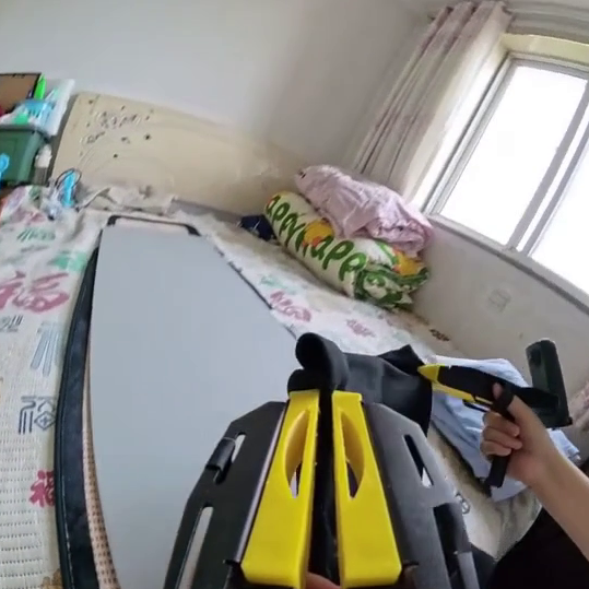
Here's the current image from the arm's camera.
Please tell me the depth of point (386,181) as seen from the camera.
8.9ft
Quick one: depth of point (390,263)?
6.8ft
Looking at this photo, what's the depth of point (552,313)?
4.9ft
